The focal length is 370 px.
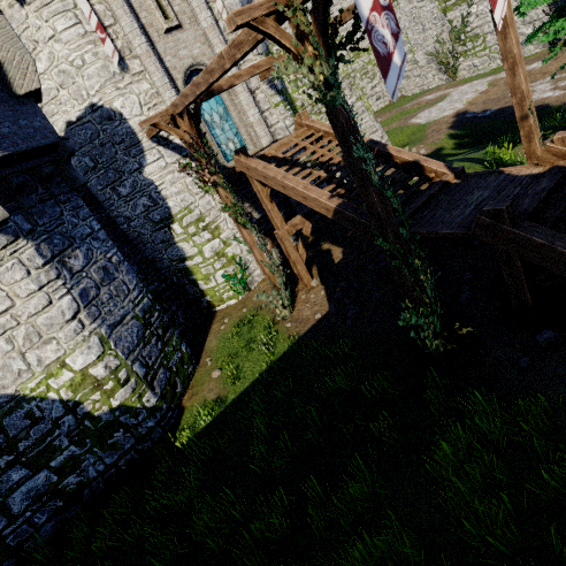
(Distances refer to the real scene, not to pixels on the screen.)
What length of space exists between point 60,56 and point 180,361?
1135cm

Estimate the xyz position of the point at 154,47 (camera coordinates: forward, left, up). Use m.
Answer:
(13.02, 4.82, 8.83)

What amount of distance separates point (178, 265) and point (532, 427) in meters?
13.2

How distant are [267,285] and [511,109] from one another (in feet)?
52.7

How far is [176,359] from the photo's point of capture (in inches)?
488

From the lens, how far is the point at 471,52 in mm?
29118

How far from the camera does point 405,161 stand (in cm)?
1113

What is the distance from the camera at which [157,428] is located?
1093 cm

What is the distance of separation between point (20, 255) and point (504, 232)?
34.4ft

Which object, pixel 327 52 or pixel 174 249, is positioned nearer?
pixel 327 52

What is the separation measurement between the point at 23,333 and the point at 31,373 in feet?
3.39

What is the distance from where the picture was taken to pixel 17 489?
9175 millimetres

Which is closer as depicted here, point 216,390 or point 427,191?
point 427,191

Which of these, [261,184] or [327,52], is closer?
[327,52]

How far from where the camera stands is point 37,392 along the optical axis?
9.10m

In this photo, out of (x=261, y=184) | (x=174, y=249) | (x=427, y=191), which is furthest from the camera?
(x=174, y=249)

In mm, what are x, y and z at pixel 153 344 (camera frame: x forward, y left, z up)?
(11610, 4109, -1907)

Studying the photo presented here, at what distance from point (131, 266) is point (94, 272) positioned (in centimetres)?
465

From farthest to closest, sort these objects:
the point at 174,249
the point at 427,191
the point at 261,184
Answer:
the point at 174,249
the point at 261,184
the point at 427,191

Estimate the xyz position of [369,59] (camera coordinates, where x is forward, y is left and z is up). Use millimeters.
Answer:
(33270, -8027, 20888)

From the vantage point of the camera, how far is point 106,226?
1475 cm

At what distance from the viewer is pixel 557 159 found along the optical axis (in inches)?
324

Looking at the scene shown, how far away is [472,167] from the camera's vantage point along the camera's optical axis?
12919mm
